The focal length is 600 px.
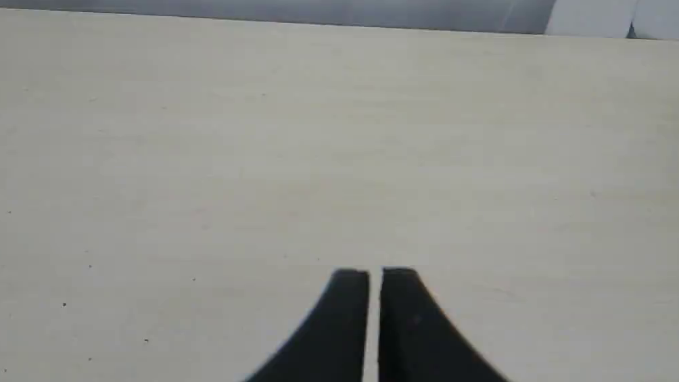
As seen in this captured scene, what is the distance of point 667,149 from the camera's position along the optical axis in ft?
1.683

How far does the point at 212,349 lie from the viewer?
1.032 ft

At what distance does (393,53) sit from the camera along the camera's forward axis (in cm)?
63.4

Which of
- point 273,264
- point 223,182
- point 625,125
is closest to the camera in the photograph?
point 273,264

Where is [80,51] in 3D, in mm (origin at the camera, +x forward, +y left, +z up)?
(581, 243, 132)

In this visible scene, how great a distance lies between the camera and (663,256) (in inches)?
15.59

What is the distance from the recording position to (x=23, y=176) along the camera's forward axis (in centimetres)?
42.0

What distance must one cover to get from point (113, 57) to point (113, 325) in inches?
13.08

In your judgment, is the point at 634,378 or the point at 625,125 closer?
the point at 634,378

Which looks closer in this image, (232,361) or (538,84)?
(232,361)

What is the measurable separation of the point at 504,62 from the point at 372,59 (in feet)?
0.467

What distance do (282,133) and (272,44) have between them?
0.178 m

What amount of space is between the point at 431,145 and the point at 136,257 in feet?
0.800

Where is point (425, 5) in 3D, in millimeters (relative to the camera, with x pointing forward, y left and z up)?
(726, -104, 225)

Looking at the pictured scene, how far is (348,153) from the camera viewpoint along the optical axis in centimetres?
47.1

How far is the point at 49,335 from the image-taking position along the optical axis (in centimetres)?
31.6

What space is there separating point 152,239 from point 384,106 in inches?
9.72

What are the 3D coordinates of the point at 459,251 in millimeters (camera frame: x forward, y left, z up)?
(387, -77, -39)

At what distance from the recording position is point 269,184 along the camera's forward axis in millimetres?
432

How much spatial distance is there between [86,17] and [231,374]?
48.5 centimetres

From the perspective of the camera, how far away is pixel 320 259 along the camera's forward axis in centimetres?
37.3

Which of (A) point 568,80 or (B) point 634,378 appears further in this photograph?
(A) point 568,80

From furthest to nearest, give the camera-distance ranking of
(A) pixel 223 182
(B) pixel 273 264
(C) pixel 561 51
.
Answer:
(C) pixel 561 51 > (A) pixel 223 182 > (B) pixel 273 264
